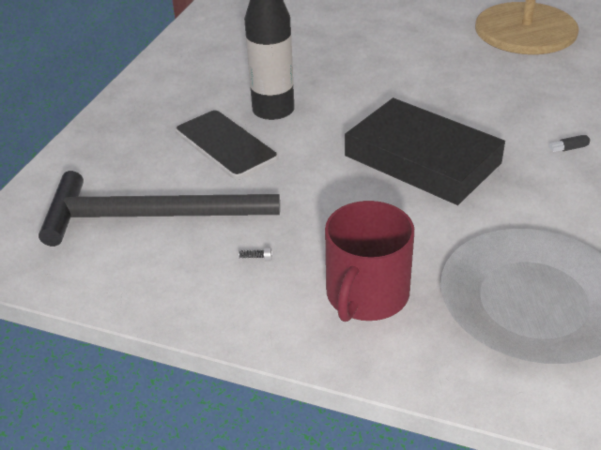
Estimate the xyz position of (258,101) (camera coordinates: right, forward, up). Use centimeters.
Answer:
(-5.7, 109.7, 16.9)

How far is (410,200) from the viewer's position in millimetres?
966

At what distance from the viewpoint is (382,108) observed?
1055 millimetres

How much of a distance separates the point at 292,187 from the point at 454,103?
290 millimetres

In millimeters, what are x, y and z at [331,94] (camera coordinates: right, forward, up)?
(45, 1155, 189)

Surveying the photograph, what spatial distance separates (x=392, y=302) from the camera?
811 mm

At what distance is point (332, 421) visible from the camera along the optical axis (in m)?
1.783

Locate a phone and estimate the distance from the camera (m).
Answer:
(226, 144), 1.053 m

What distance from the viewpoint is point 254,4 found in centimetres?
101.4

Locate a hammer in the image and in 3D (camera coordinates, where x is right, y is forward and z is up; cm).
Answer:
(143, 206), at (-18.5, 94.2, 2.1)

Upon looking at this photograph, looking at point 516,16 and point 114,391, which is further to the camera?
point 114,391

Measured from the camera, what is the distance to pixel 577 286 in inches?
33.16

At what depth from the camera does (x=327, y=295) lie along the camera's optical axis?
84.7 centimetres

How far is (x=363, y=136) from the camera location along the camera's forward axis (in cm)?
100.8

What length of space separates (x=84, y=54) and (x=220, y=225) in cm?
237.5

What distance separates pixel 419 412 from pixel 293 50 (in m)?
0.699

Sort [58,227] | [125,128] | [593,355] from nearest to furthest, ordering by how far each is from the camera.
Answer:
[593,355]
[58,227]
[125,128]

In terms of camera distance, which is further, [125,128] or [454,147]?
[125,128]

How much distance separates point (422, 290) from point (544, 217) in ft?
0.631
